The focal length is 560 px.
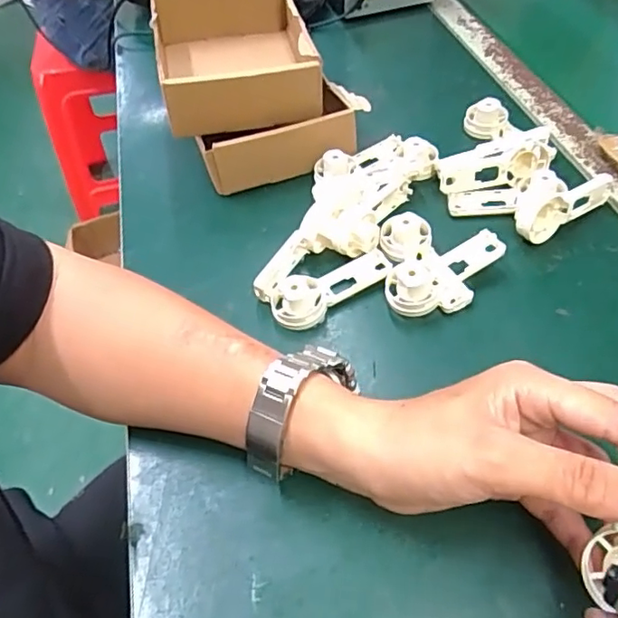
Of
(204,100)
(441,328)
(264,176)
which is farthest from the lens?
(264,176)

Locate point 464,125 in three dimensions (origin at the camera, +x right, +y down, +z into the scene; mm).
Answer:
(149, -176, 527)

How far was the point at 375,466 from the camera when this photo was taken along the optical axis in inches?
10.34

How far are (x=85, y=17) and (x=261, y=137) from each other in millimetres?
906

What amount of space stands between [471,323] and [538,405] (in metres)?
0.144

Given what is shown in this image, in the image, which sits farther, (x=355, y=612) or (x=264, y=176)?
(x=264, y=176)

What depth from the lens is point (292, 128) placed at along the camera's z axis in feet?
1.546

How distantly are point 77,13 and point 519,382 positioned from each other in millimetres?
1215

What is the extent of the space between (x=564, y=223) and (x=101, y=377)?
357 mm

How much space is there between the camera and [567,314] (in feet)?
1.279

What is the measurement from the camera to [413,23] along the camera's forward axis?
2.286 ft

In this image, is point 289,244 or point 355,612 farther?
point 289,244

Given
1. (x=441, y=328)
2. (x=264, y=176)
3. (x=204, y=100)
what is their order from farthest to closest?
(x=264, y=176)
(x=204, y=100)
(x=441, y=328)

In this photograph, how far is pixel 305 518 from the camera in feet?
1.056

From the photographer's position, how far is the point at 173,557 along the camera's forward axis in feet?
1.047

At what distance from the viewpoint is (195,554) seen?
0.319 metres

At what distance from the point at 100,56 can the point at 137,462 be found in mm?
1063

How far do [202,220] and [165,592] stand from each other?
12.35 inches

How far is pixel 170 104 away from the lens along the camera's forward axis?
45.5cm

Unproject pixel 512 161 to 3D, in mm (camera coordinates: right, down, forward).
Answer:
(171, -124, 462)

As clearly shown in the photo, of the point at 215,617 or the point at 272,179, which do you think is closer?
the point at 215,617

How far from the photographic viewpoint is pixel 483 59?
0.626 meters

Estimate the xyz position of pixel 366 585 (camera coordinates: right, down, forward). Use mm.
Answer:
(31, 145, 299)
